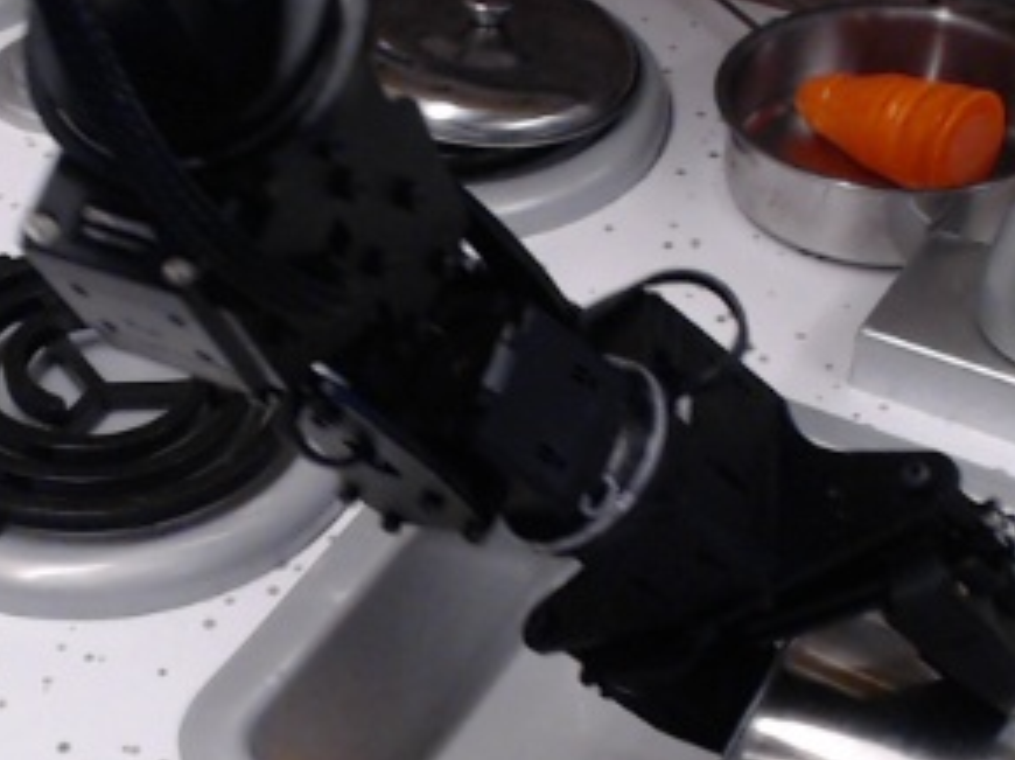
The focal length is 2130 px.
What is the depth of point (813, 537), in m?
0.413
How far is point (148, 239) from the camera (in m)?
0.294
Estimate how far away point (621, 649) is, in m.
0.453
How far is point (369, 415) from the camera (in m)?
0.355
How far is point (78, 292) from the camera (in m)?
0.302
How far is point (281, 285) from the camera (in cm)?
29.9
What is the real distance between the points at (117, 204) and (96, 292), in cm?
1.3
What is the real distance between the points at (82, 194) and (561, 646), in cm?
18.4
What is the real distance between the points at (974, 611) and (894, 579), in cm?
1.7
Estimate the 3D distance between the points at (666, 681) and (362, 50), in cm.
19.6
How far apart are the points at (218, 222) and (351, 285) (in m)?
0.037
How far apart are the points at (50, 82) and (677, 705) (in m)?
0.211
